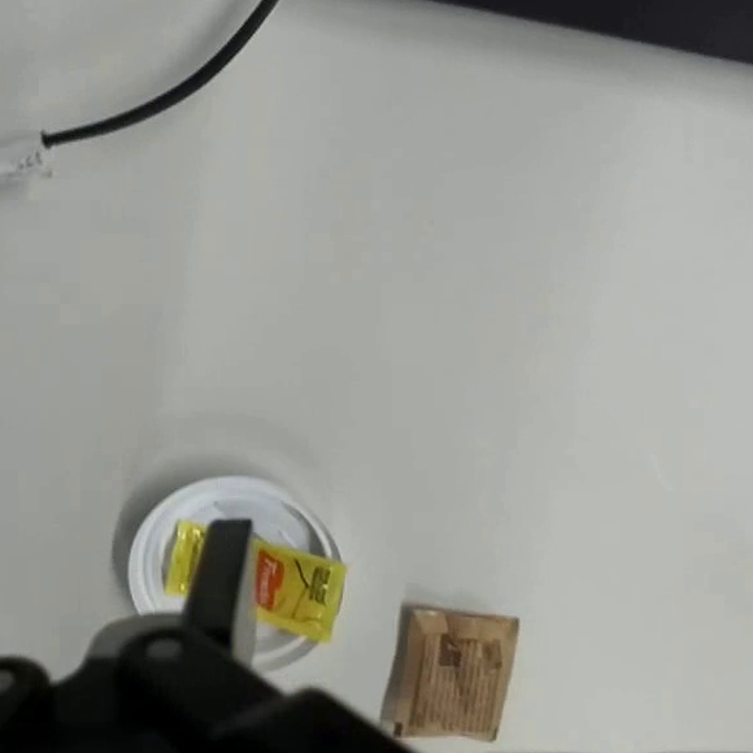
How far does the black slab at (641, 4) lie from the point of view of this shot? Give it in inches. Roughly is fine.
13in
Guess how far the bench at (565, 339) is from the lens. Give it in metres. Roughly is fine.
0.38m
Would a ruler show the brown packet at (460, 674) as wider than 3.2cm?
yes
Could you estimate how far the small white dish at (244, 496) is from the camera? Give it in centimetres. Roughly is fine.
40cm
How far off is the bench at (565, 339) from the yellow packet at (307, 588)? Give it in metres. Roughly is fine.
0.15m
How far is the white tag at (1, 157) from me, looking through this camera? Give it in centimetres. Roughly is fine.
38cm
